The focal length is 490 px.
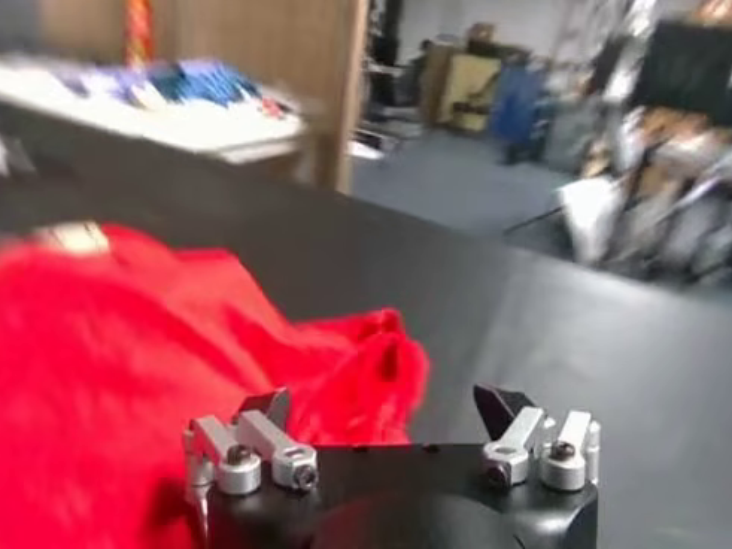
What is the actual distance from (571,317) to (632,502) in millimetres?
190

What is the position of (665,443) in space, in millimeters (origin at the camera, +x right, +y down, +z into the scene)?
(169, 96, 275)

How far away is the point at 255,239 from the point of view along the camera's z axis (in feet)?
1.82

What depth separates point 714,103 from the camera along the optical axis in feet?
5.62

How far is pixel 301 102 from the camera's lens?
1.46 m

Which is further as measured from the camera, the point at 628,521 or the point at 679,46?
the point at 679,46

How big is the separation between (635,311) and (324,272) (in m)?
0.28

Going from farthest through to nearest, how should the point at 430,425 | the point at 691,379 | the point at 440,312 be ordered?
the point at 440,312 → the point at 691,379 → the point at 430,425

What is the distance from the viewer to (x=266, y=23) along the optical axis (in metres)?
1.39

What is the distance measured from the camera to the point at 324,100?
145.0cm

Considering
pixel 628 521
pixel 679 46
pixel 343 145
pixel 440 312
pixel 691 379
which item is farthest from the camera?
pixel 679 46

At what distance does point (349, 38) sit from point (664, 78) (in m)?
1.26

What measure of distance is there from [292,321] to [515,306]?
0.620 ft

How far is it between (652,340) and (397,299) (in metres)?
0.20

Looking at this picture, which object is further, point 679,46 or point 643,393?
point 679,46

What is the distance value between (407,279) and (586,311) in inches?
6.21

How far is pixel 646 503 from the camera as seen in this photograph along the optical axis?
236 millimetres

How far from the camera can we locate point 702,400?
31.1 centimetres

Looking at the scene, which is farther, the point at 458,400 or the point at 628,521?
the point at 458,400

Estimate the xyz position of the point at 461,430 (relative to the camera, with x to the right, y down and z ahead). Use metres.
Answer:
(0.054, 0.089, 0.278)

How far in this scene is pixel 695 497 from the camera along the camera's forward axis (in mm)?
240

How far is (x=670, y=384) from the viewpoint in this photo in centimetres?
32.7

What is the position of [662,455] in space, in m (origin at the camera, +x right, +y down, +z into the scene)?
(0.163, 0.099, 0.266)
